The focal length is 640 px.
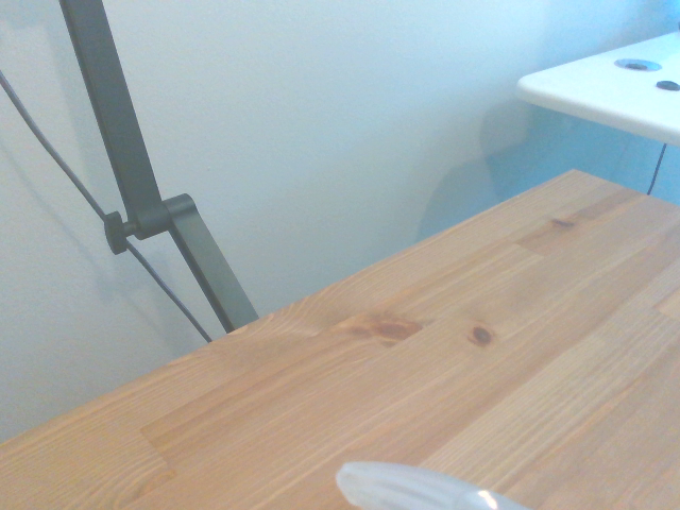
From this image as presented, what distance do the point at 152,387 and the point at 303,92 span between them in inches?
18.55

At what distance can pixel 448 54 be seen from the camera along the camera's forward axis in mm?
918

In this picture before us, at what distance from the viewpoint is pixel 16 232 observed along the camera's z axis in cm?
62.6

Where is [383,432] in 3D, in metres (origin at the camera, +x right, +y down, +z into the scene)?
(0.027, 0.100, 0.377)

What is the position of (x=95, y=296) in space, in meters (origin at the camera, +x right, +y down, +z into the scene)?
(-0.267, 0.038, 0.715)

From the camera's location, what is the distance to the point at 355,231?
951 millimetres

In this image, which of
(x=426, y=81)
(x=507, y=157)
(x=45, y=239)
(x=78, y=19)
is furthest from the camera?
(x=507, y=157)

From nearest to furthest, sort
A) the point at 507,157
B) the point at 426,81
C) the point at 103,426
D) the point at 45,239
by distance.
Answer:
the point at 103,426 → the point at 45,239 → the point at 426,81 → the point at 507,157

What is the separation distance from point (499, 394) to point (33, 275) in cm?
48.6

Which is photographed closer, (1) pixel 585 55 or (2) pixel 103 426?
(2) pixel 103 426

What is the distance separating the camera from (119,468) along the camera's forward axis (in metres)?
0.355

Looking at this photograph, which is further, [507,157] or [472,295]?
[507,157]

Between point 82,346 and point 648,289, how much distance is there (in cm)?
58.1

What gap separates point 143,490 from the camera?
0.342m

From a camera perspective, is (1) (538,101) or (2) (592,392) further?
(1) (538,101)

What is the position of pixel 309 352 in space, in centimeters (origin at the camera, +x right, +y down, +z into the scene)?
(-1.8, 6.2, 44.0)

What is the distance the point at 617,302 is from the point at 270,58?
45.2 centimetres

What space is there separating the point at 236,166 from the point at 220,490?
0.484 m

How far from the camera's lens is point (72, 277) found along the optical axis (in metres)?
0.686

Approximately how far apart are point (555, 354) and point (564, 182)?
29.9 cm

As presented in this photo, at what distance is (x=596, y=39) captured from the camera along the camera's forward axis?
1.153 m

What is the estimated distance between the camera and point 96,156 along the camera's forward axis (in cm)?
64.7

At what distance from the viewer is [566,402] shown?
0.401 metres
